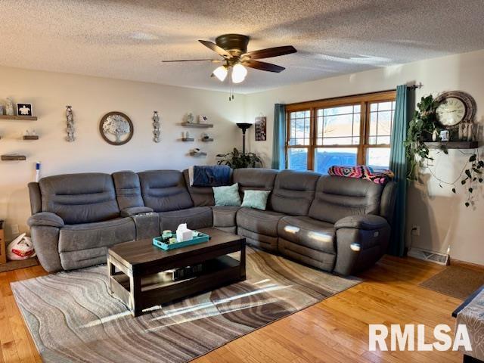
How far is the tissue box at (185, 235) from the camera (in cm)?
307.8
